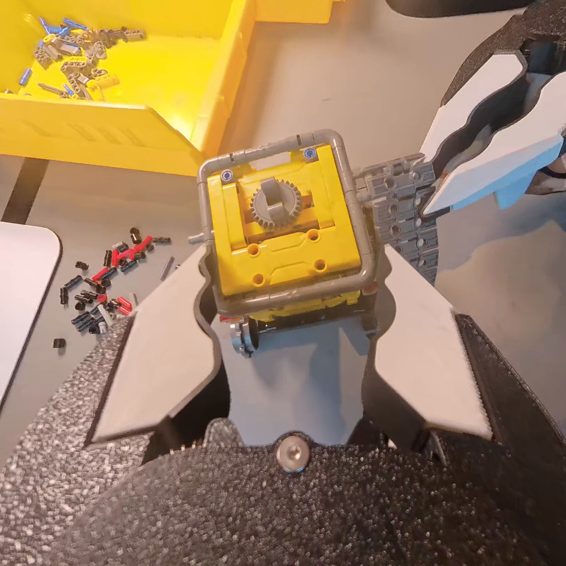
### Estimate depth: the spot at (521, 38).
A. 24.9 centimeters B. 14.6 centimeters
B

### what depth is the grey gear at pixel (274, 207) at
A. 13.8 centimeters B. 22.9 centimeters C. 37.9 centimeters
A

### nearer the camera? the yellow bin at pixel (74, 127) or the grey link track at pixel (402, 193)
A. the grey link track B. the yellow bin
A

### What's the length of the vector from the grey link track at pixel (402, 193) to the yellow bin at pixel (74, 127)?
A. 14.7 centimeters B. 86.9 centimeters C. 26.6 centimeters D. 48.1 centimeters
C

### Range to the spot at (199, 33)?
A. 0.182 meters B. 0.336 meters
B

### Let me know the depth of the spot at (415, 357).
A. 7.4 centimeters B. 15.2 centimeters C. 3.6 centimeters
A

